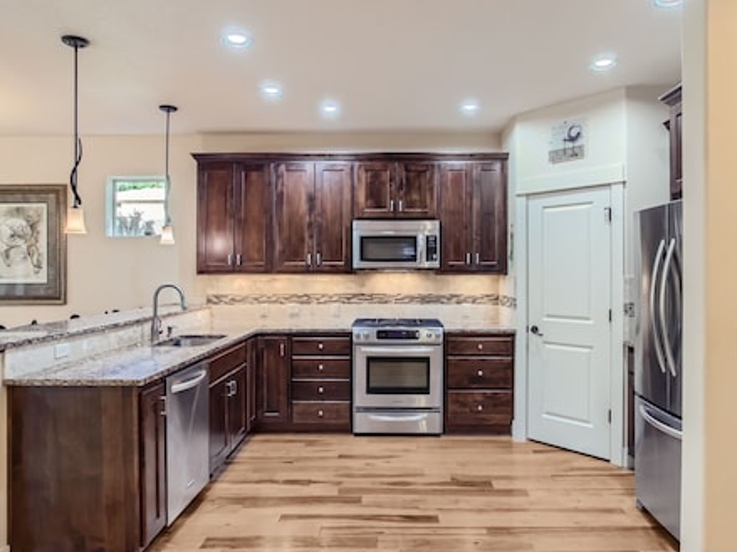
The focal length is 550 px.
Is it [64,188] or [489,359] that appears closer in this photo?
[489,359]

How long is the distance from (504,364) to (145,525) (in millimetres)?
3111

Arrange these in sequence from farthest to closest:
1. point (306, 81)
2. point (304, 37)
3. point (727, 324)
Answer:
point (306, 81) > point (304, 37) > point (727, 324)

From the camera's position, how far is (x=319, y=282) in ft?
18.1

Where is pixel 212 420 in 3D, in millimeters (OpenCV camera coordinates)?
(-1028, 957, 3659)

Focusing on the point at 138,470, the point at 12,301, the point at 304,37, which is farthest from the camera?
the point at 12,301

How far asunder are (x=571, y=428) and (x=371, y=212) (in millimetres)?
2552

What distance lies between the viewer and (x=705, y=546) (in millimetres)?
2009

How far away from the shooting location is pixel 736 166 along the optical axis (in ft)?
6.56

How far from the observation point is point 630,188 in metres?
4.00

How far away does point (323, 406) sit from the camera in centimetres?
489

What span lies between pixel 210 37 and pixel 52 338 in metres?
1.88

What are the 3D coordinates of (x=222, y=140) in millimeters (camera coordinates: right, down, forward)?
(-1429, -1334, 5505)

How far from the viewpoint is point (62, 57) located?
3.59 meters

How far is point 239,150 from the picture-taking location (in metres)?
5.47

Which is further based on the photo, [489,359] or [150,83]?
[489,359]

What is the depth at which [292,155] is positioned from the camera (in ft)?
17.1

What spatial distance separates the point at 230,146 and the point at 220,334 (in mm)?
1970

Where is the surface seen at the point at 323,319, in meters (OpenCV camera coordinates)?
(-0.45, 0.44, 5.50)

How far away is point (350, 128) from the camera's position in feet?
17.2

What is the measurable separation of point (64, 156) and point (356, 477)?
436 cm

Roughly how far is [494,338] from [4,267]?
4.88 metres

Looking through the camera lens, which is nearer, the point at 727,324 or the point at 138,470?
the point at 727,324
